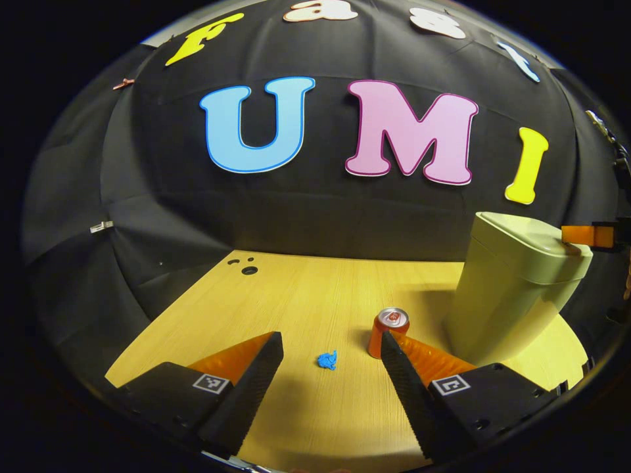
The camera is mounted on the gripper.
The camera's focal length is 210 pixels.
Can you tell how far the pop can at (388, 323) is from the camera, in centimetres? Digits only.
29.1
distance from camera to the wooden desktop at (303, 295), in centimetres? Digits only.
52.9
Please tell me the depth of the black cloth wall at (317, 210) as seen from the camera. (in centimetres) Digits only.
60.6
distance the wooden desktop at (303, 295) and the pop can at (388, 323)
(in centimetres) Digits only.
27.9
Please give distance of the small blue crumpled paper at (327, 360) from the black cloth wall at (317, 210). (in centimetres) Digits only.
44.5
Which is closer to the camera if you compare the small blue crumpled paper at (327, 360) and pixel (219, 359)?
pixel (219, 359)
